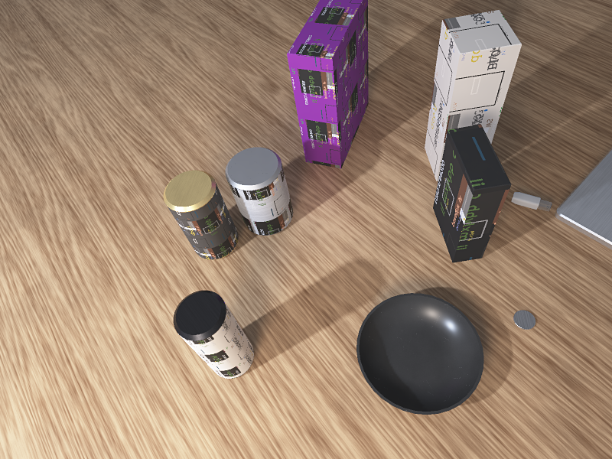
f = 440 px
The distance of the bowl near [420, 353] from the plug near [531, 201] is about twenty-seven centimetres.
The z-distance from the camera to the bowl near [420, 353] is fifty-one centimetres.
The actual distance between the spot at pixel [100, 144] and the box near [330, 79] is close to forty-seven centimetres.
